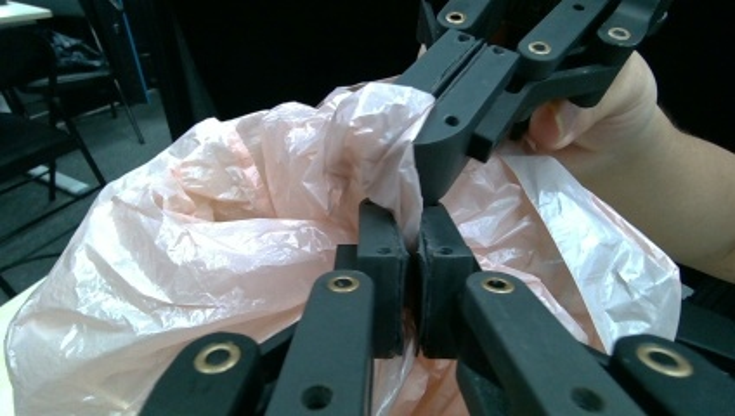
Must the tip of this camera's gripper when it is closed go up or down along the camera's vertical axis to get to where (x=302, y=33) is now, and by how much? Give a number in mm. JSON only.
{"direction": "up", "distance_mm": 599}

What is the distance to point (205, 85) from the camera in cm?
159.9

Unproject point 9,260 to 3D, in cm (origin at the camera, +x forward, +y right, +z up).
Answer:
(134.3, -128.5, -18.8)

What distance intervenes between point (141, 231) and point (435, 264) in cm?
9.5

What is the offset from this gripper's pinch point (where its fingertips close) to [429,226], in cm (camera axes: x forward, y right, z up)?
(-2.3, 0.5, 0.3)

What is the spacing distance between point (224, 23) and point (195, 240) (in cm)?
151.5

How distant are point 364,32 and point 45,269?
1.382 metres

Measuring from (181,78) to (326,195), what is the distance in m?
1.690

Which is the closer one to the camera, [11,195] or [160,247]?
[160,247]

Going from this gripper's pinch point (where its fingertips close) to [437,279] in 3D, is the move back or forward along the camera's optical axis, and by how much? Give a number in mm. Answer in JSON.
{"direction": "back", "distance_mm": 35}

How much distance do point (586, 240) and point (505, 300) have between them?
2.14 inches

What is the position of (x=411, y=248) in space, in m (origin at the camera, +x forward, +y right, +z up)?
(0.091, 0.011, -0.010)

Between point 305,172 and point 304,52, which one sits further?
point 304,52

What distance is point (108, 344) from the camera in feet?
0.307

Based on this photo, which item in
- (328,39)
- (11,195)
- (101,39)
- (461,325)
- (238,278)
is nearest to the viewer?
(461,325)

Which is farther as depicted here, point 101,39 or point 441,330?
point 101,39

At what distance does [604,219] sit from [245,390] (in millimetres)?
109

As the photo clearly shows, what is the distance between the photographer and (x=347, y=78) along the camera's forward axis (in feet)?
4.288

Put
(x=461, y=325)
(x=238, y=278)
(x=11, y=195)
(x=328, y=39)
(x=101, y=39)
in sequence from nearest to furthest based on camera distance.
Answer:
1. (x=461, y=325)
2. (x=238, y=278)
3. (x=328, y=39)
4. (x=11, y=195)
5. (x=101, y=39)

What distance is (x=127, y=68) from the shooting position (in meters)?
2.099

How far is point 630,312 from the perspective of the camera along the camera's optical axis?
9.3 cm

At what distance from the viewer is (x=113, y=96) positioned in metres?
2.294

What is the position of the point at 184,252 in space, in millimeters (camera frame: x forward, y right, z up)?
(109, -53, -13)

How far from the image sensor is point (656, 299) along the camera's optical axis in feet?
0.308

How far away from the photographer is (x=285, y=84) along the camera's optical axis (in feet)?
4.688

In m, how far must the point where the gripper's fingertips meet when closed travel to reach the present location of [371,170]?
0.026

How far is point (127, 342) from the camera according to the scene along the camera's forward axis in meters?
0.095
